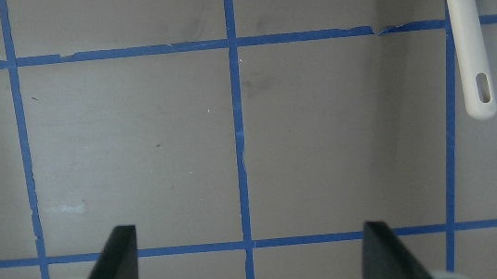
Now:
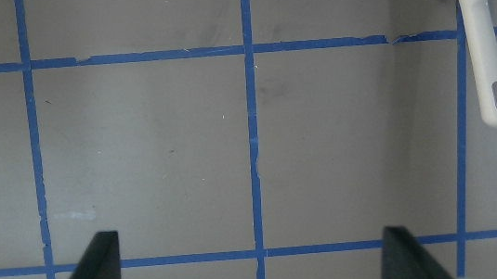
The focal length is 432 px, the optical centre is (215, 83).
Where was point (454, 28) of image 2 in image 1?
[442, 17]
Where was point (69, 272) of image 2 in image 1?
[65, 264]
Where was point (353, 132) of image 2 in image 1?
[339, 124]
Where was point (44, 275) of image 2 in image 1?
[37, 267]
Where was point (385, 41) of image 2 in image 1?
[371, 32]
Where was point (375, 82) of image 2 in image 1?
[361, 74]
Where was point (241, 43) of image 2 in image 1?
[224, 36]
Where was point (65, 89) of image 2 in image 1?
[51, 86]
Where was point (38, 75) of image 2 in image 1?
[24, 72]
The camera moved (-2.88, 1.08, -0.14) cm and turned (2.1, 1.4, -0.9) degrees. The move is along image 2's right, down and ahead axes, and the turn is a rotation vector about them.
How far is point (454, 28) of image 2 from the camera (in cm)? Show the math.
In image 1: (442, 17)
Lens distortion: small
Corrected for the turn = (442, 17) rotated by (-2.1, -1.4, 0.9) degrees = (429, 37)
Parallax in x = 429 − 454 = -25 px
Pixels from centre = 429 − 215 = 214 px
Depth = (focal length × move right − pixels from centre × move ahead) / parallax = (432 × (-2.88) − 214 × (-0.14)) / (-25) = (-1244.16 − (-29.96)) / (-25) = -1214.2 / (-25) = 48.6 cm
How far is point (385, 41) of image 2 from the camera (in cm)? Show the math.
In image 1: (371, 32)
Lens distortion: small
Corrected for the turn = (371, 32) rotated by (-2.1, -1.4, 0.9) degrees = (359, 51)
Parallax in x = 359 − 385 = -26 px
Pixels from centre = 359 − 215 = 144 px
Depth = (focal length × move right − pixels from centre × move ahead) / parallax = (432 × (-2.88) − 144 × (-0.14)) / (-26) = (-1244.16 − (-20.16)) / (-26) = -1224 / (-26) = 47.1 cm
